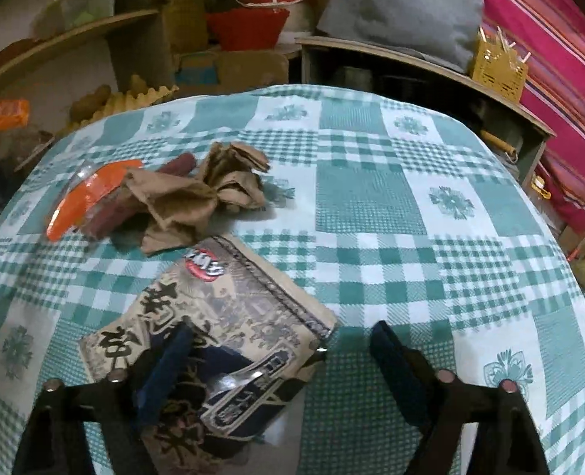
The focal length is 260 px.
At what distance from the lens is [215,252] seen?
0.438 feet

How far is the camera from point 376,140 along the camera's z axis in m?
0.25

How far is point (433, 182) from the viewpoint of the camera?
0.671 feet

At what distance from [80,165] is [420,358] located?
373 mm

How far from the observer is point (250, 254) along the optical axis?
0.14m

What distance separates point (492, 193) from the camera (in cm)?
20.1

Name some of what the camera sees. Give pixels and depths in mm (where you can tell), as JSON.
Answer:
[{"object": "printed snack bag", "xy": [230, 313], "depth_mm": 109}, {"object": "orange strip", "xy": [88, 196]}]

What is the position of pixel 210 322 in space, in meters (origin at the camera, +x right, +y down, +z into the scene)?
(-0.036, 0.037, 0.104)

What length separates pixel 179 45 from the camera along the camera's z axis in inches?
21.34

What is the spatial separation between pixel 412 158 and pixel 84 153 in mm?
403

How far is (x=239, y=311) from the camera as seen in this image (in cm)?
11.0

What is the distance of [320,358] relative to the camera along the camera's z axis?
0.347 ft

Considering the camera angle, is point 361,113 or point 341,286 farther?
point 361,113

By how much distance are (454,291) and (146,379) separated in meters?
0.16

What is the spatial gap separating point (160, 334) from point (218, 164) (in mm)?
99

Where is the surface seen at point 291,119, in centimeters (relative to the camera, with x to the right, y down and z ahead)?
(0.0, -13.6, 27.1)

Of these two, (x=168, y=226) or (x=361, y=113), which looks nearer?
(x=168, y=226)

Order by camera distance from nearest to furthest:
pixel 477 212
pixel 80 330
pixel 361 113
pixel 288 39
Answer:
1. pixel 80 330
2. pixel 477 212
3. pixel 361 113
4. pixel 288 39
